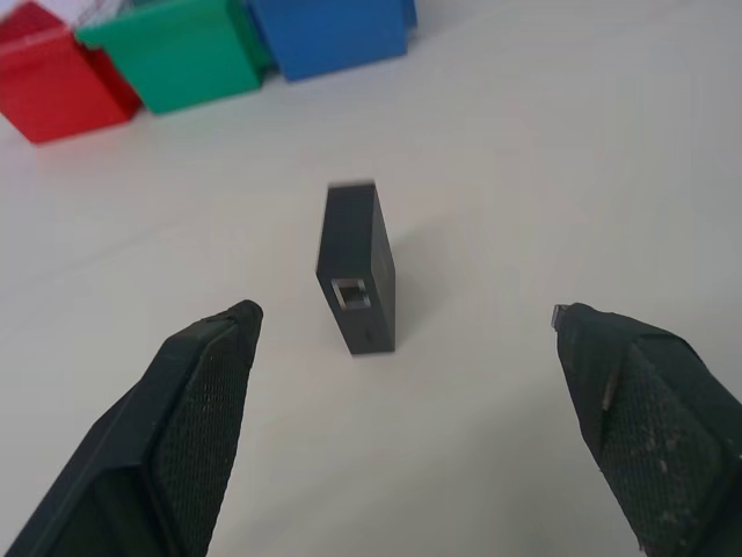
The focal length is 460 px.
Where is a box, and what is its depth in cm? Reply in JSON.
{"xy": [358, 273], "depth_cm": 15.0}
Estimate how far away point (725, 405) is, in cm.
6.0
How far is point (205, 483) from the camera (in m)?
0.070
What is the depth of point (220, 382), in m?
0.078
